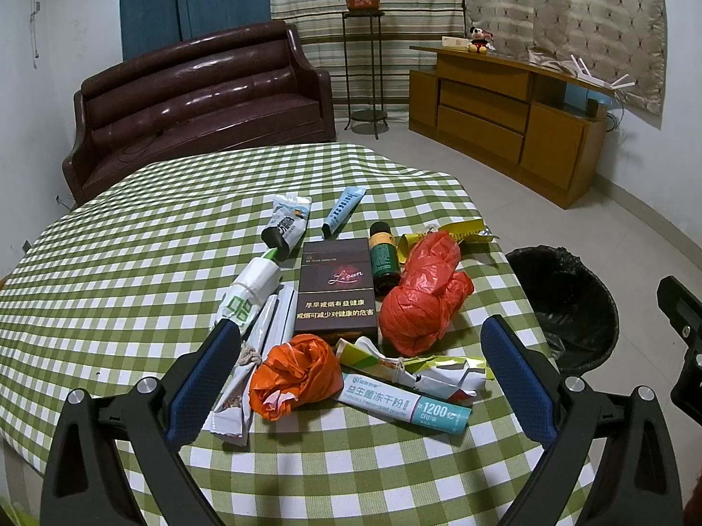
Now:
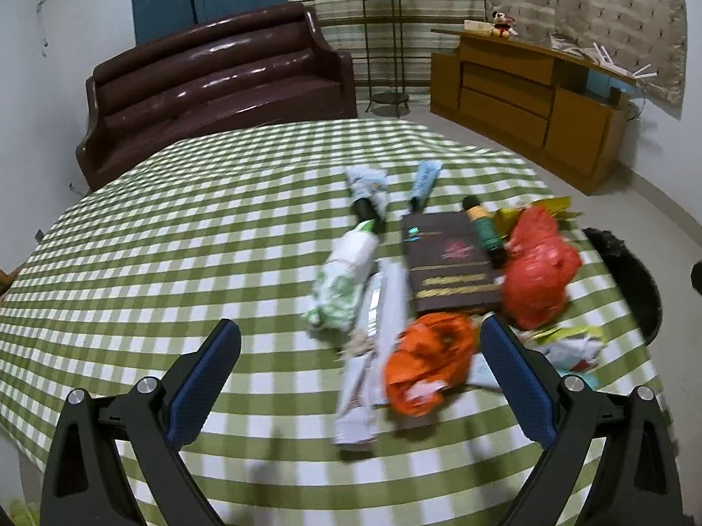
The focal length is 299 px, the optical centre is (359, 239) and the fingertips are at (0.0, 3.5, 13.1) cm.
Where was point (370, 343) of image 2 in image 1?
[253, 355]
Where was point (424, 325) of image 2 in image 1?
[289, 344]
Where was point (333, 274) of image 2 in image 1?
[231, 296]
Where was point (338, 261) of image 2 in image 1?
[238, 284]
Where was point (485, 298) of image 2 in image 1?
[360, 322]
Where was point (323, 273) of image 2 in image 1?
[225, 294]
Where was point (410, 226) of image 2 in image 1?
[308, 253]
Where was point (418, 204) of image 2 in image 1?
[330, 230]
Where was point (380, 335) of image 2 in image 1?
[264, 349]
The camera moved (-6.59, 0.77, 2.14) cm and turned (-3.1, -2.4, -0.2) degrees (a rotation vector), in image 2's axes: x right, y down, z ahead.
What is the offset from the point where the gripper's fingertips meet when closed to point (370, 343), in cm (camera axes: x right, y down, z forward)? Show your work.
In image 1: (253, 355)
Lens distortion: too large to triangulate
Estimated depth ≈ 15.4 cm
Right of the camera ≈ 0.6 cm
Down from the camera ≈ 5.6 cm
From the fingertips = (right, down, depth) - fingertips = (0.6, 5.6, 15.4) - (0.0, 3.5, 13.1) = (0.6, 2.1, 2.3) cm
Between the fingers? no
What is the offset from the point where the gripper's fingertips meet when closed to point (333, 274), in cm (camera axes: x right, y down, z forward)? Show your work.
In image 1: (231, 296)
Lens distortion: too large to triangulate
Estimated depth ≈ 16.9 cm
Right of the camera = (x - centre x) × depth / focal length = (333 - 359) × 16.9 / 299 = -1.5 cm
Down from the camera = (y - centre y) × depth / focal length = (274 - 239) × 16.9 / 299 = 2.0 cm
From the fingertips = (right, down, depth) - fingertips = (-1.5, 2.0, 16.9) - (0.0, 3.5, 13.1) = (-1.5, -1.5, 3.8) cm
Between the fingers? no
